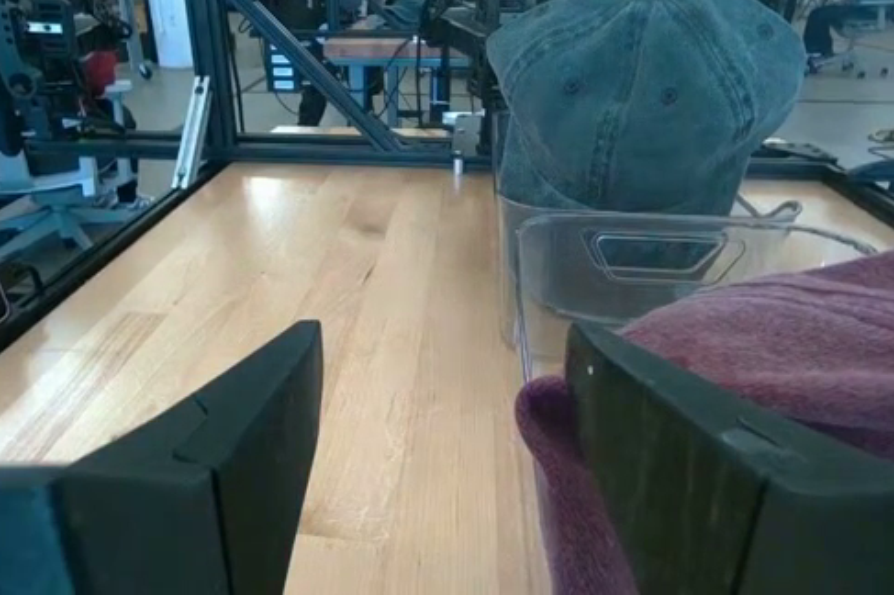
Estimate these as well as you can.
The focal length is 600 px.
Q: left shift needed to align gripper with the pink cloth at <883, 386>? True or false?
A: False
